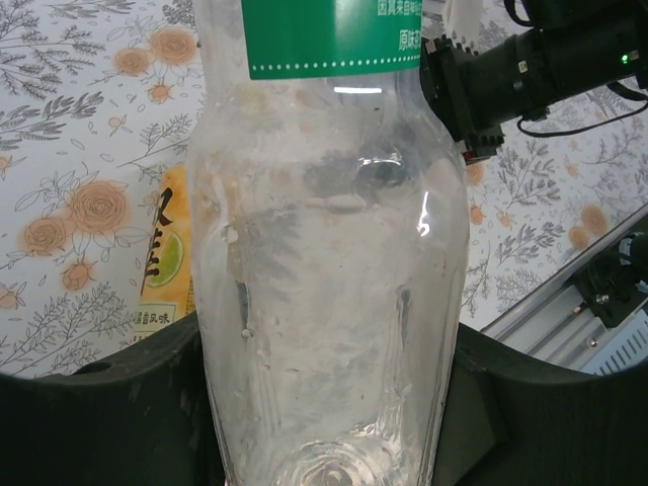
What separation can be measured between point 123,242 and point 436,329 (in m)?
0.291

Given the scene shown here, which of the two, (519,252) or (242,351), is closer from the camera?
(242,351)

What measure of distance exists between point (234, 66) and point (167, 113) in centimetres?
32.0

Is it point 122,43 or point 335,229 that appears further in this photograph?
point 122,43

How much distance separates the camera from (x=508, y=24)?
0.533 m

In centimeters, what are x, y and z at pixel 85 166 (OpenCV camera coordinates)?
(-19.0, -6.3, 31.8)

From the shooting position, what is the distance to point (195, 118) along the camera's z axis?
358mm

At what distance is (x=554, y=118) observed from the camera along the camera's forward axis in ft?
1.663

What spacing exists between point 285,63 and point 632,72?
0.953ft

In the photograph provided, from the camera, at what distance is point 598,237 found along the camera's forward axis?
1.544 feet

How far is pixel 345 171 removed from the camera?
69 mm

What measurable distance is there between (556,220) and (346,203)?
0.473 m

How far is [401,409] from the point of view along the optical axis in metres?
0.084

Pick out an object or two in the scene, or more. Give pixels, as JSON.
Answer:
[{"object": "clear bottle", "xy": [324, 253]}]

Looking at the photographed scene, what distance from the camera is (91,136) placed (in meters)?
0.326

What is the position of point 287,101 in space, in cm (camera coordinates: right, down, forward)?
(-0.6, -2.4, 6.6)

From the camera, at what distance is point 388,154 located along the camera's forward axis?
71 mm
